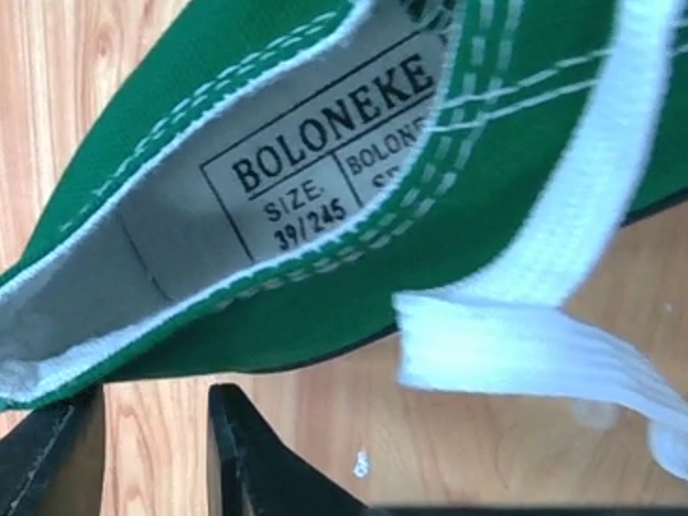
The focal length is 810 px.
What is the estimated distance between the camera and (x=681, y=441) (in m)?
0.161

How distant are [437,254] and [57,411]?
0.061 m

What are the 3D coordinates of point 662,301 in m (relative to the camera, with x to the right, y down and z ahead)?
(0.055, 0.008, 0.156)

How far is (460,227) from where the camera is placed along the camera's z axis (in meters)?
0.105

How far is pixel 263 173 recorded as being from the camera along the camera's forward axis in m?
0.116

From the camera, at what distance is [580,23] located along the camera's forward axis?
0.300 ft

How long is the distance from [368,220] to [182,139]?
0.029 meters

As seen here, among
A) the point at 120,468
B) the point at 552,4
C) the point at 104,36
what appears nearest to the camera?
the point at 552,4

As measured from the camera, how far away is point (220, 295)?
11.3 centimetres

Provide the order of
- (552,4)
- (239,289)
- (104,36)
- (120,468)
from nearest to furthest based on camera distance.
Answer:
(552,4) < (239,289) < (104,36) < (120,468)

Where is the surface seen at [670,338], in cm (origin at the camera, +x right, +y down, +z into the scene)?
(5.7, 1.5, 15.8)

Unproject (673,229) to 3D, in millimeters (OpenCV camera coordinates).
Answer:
(56, -5, 153)

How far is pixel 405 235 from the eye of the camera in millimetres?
106

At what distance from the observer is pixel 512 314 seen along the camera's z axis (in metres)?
0.102

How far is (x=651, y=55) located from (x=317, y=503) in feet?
0.196

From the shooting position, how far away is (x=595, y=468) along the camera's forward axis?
0.552 feet

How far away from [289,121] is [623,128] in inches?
1.62

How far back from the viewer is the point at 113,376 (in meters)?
0.119

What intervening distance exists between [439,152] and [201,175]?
0.117ft

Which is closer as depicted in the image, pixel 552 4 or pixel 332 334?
pixel 552 4

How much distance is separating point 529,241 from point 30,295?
2.74 inches

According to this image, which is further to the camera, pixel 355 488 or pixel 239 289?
pixel 355 488

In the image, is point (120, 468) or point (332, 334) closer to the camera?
point (332, 334)
